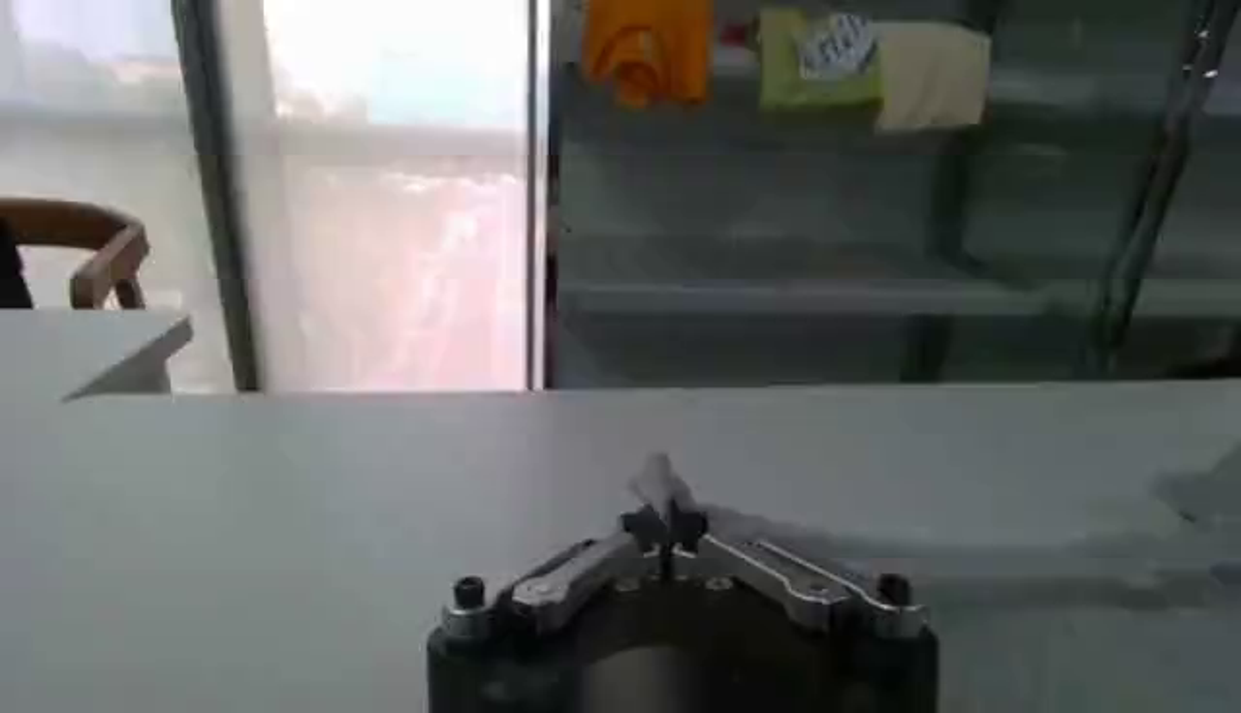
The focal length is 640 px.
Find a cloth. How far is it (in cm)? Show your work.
Pixel: (648, 35)
Opposite edges: (582, 54), (710, 54)
Apparent size = 710 − 582 = 128 px
Real size ≈ 18.3 cm
Distance = focal length × real size / apparent size = 640 × 18.3 / 128 = 91.5 cm
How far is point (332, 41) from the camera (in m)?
1.36
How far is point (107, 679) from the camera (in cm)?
23.2
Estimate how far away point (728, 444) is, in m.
0.43
